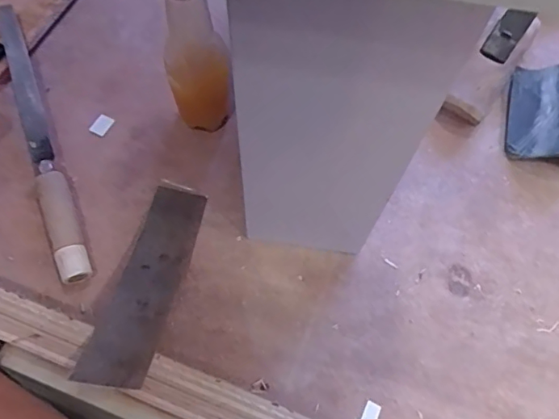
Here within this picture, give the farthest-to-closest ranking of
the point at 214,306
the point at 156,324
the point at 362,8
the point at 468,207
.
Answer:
the point at 468,207, the point at 214,306, the point at 156,324, the point at 362,8

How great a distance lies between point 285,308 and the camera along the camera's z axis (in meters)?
0.447

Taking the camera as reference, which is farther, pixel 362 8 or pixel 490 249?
pixel 490 249

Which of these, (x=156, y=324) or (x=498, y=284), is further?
(x=498, y=284)

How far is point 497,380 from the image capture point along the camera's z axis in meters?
0.426

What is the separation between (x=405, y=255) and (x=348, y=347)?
104 mm

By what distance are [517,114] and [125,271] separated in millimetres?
434

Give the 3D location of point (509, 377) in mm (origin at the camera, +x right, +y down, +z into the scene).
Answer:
(201, 147, 427)

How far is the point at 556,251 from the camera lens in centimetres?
47.7

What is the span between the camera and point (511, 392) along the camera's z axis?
16.61 inches

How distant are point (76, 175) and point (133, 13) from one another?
0.247 meters

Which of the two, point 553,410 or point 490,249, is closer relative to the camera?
point 553,410

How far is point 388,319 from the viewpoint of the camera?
44.6cm

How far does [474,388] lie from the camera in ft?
1.387

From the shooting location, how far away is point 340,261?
46.7 centimetres

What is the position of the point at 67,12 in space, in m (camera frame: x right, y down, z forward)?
(-0.249, -0.232, 0.587)

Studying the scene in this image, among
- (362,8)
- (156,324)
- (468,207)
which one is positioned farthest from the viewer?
(468,207)

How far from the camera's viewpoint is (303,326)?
0.441 metres

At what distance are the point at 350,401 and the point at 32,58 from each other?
480mm

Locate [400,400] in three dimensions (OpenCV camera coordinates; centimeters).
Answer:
(10.3, 16.3, 41.8)

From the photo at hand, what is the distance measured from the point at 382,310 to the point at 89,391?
25.4cm

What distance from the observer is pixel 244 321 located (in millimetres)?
441

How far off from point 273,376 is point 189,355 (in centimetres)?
7.4
